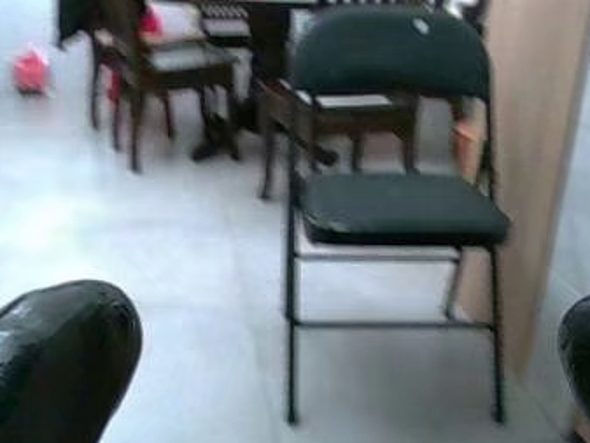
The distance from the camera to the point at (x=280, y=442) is 1.29 m.
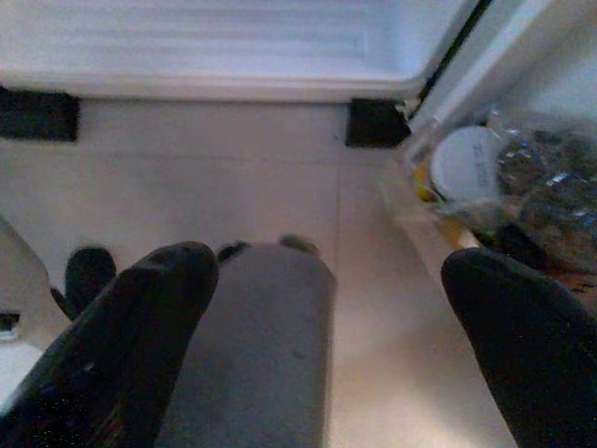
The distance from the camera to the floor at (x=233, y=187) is 0.55 m.
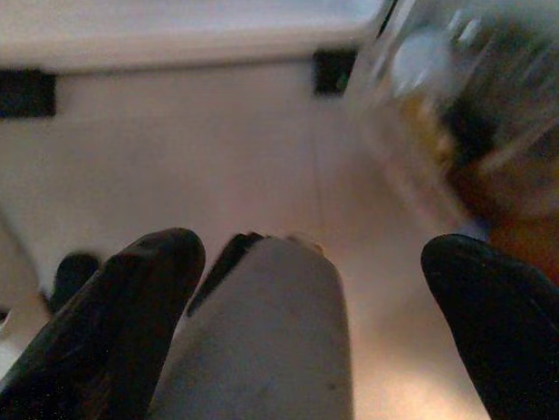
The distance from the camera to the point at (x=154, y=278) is 0.07 m.
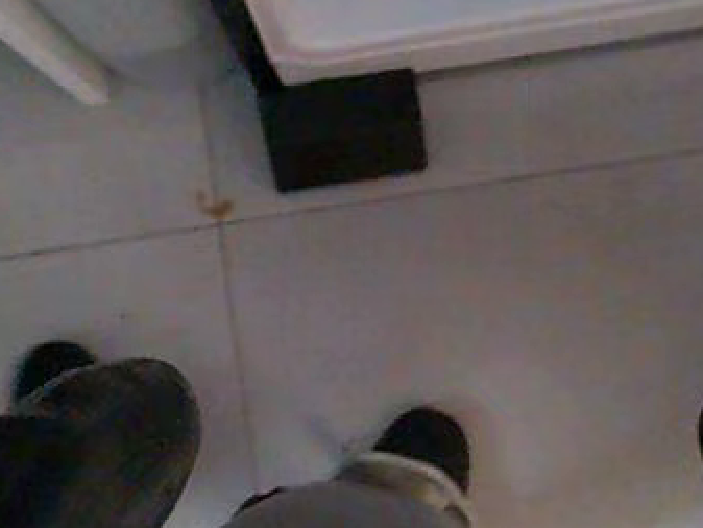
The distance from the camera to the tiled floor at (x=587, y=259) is 0.59 m.
